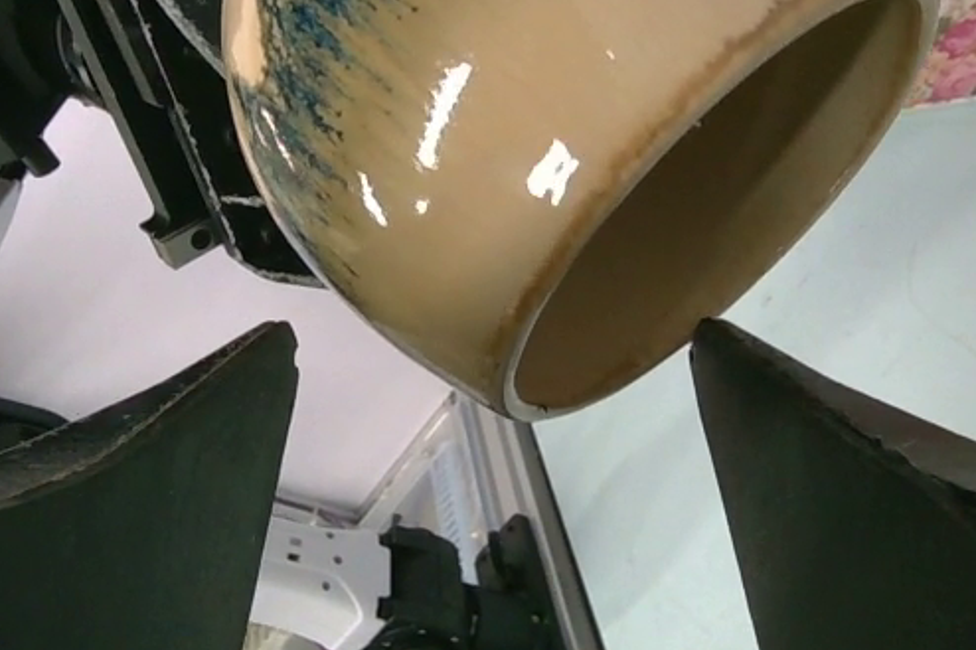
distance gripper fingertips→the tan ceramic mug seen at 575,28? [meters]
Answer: Estimated at 0.080 meters.
